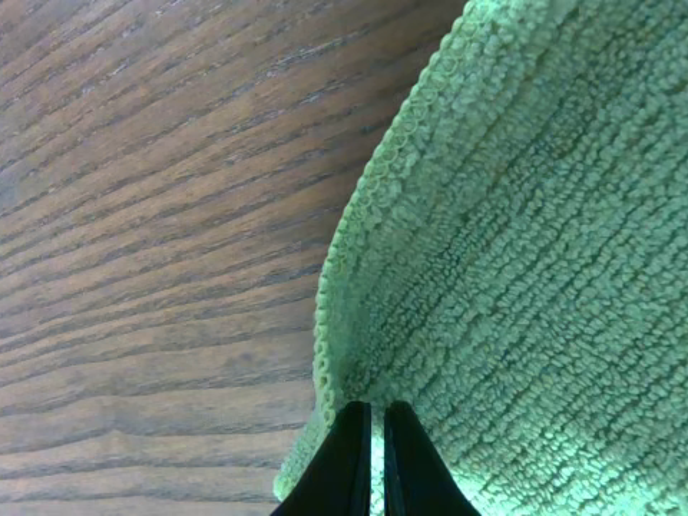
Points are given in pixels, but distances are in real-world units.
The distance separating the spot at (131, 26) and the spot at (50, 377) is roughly 0.106 meters.
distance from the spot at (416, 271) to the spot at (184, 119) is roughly 0.065 meters
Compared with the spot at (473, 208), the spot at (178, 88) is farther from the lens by 0.022 meters.
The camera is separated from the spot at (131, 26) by 0.112 meters.
